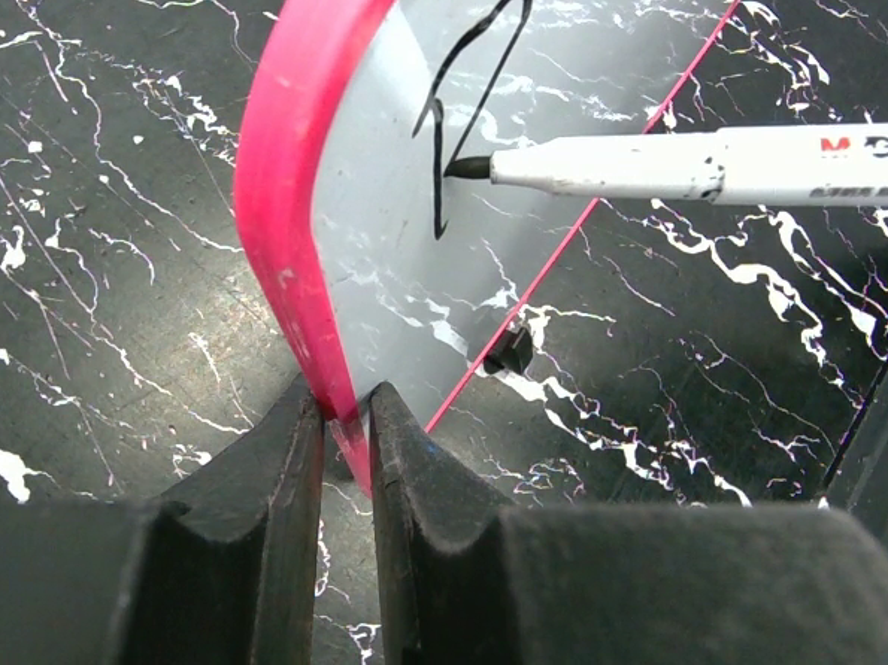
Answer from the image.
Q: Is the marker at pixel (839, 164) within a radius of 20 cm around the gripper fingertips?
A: yep
